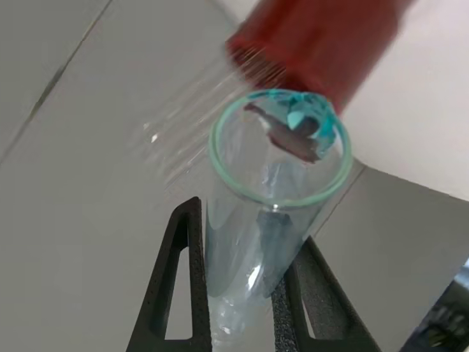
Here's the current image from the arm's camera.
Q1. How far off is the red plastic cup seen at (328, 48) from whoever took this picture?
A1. I'd say 8.5 in.

